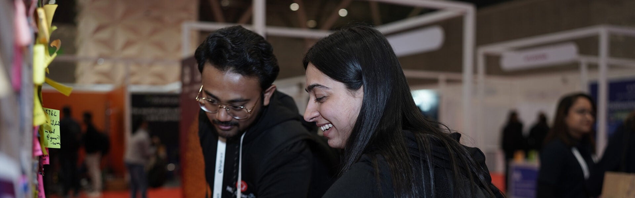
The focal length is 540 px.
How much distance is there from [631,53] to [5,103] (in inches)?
528

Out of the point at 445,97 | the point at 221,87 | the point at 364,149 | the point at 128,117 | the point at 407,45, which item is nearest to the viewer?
the point at 364,149

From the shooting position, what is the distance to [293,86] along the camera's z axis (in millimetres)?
4398

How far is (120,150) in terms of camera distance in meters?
8.85

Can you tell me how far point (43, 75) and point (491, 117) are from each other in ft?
42.7

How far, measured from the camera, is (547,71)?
13.9 metres

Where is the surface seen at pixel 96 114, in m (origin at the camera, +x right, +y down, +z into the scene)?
(-3.91, 0.27, 9.63)

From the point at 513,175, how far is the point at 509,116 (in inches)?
189

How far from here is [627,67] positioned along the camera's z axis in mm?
10445

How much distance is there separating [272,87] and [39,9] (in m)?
1.02

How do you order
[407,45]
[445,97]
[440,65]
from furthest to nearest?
[440,65], [445,97], [407,45]

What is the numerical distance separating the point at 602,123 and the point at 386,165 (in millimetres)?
4543

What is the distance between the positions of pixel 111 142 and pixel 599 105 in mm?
7509

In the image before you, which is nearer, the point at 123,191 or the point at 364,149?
the point at 364,149

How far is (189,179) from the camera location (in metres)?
3.61

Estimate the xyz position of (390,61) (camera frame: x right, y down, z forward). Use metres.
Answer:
(0.15, -0.08, 1.14)

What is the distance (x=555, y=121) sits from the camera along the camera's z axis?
334cm

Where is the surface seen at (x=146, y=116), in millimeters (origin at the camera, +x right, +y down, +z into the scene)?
(-2667, 276, 8492)

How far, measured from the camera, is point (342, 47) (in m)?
1.15

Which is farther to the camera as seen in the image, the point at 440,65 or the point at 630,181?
the point at 440,65

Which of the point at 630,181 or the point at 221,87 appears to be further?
the point at 630,181

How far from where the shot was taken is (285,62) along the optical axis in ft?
16.4

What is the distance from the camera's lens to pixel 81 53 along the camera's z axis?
29.3 ft
